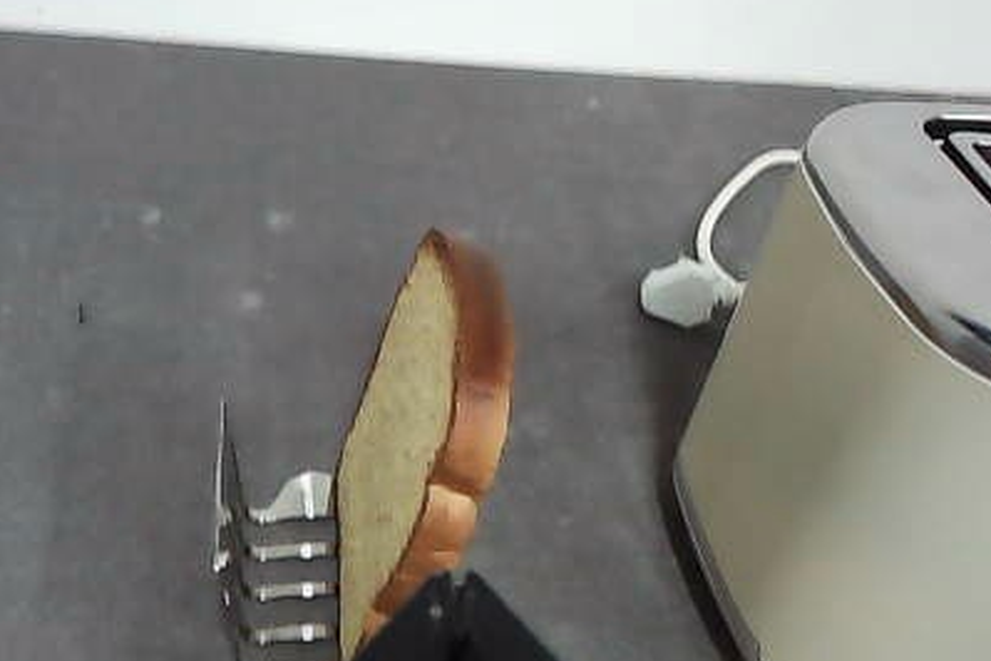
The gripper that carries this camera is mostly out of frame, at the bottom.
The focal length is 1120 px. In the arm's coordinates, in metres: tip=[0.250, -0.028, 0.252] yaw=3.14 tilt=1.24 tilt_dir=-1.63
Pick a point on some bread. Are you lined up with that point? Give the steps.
Bread: pixel (420, 436)
Going straight down, the gripper lands: below the picture
Offset right in the picture ≈ 0.011 m
Offset up in the picture ≈ 0.177 m
Picture right, in the arm's axes = (cos(yaw), sin(yaw)) = (cos(3.14), sin(3.14)) = (-1.000, 0.002)
Picture up, in the arm's axes = (-sin(yaw), cos(yaw)) = (-0.002, -1.000)
Move = offset right × picture right + offset up × picture up = 0.011 × (-1.000, 0.002) + 0.177 × (-0.002, -1.000) = (-0.011, -0.177) m
Target = tip + move = (0.250, -0.028) + (-0.011, -0.177) = (0.239, -0.205) m
Distance to move = √((-0.011)² + (-0.177)²) = 0.177 m
Lined up (within 0.02 m)? 0.177 ≥ 0.02, so no
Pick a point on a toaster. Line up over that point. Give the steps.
Toaster: pixel (907, 510)
Going straight down, the gripper lands: below the picture
Offset right in the picture ≈ 0.154 m
Offset up in the picture ≈ 0.156 m
Picture right, in the arm's axes = (cos(yaw), sin(yaw)) = (cos(3.14), sin(3.14)) = (-1.000, 0.002)
Picture up, in the arm's axes = (-sin(yaw), cos(yaw)) = (-0.002, -1.000)
Move = offset right × picture right + offset up × picture up = 0.154 × (-1.000, 0.002) + 0.156 × (-0.002, -1.000) = (-0.154, -0.156) m
Target = tip + move = (0.250, -0.028) + (-0.154, -0.156) = (0.096, -0.184) m
Distance to move = √((-0.154)² + (-0.156)²) = 0.219 m
Lined up already (within 0.02 m)? 0.219 ≥ 0.02, so no
